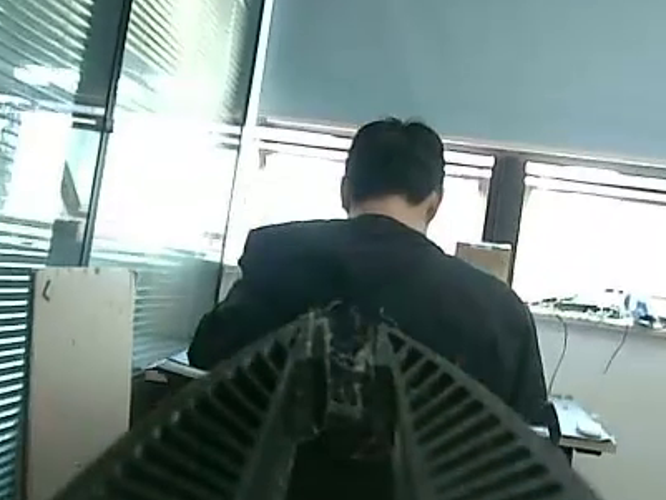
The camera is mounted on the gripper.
closest to lens, pixel (391, 168) or pixel (301, 161) - pixel (391, 168)
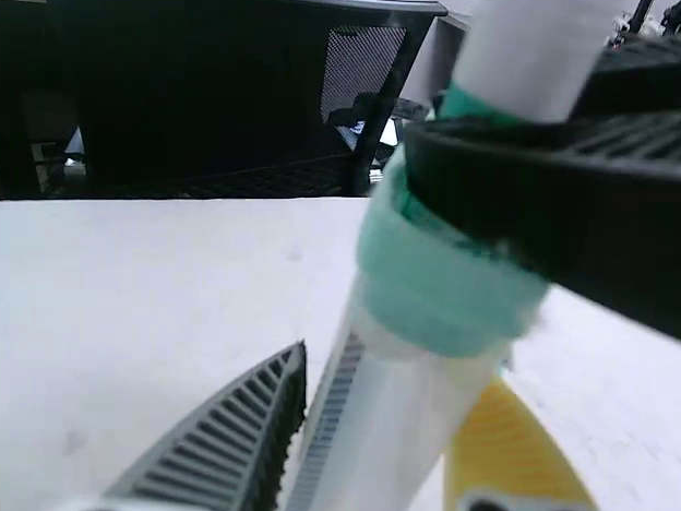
closest to lens, pixel (202, 45) or pixel (252, 280) - pixel (252, 280)
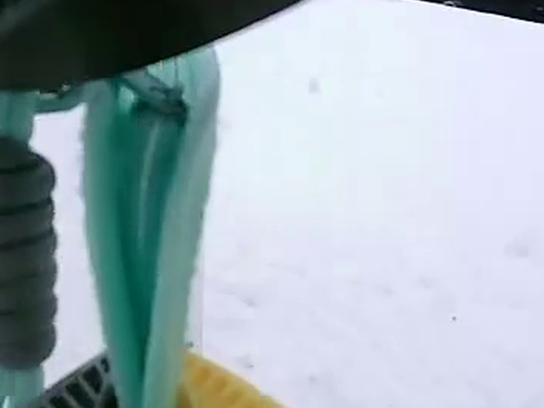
closest to lens, pixel (323, 49) or pixel (222, 213) - pixel (222, 213)
